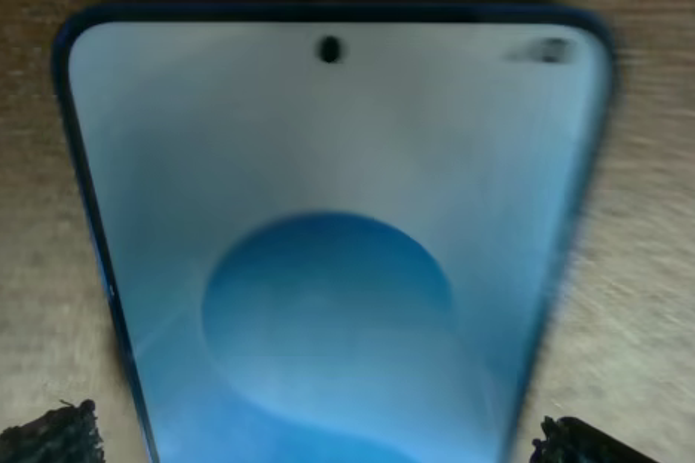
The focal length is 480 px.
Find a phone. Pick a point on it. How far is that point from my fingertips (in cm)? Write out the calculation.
Where the fingertips would meet: pixel (322, 438), depth ~ 9.5 cm
Phone: pixel (334, 153), depth ~ 7.0 cm
Forward = object depth - fingertip depth = 7.0 - 9.5 = -2.5 cm
Right of the fingertips ~ 0.2 cm
Down from the fingertips ~ -5.0 cm
Distance = sqrt(forward**2 + right**2 + down**2) = sqrt((-2.5)**2 + 0.2**2 + (-5.0)**2) = 5.6 cm
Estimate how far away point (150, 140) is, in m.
0.071
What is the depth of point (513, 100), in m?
0.066
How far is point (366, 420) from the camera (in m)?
0.096
